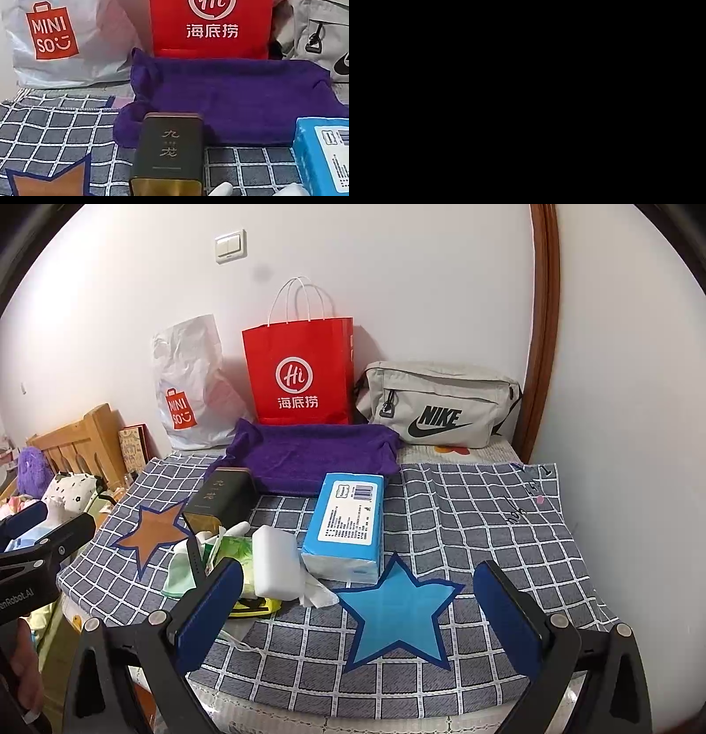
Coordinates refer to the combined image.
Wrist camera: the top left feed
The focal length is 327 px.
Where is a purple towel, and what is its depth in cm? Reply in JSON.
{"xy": [231, 95], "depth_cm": 56.9}
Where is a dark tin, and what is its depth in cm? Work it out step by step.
Pixel: (170, 160)
Edge pixels: (132, 162), (204, 164)
Apparent size = sqrt((204 - 132)^2 + (164 - 162)^2) = 72 px
Real size ≈ 8.0 cm
Distance from the camera = focal length * real size / apparent size = 327 * 8.0 / 72 = 36.3 cm
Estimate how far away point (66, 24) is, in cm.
50.2
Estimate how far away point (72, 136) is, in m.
0.492
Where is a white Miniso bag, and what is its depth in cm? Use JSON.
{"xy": [61, 0], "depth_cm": 47.9}
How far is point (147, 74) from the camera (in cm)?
58.2
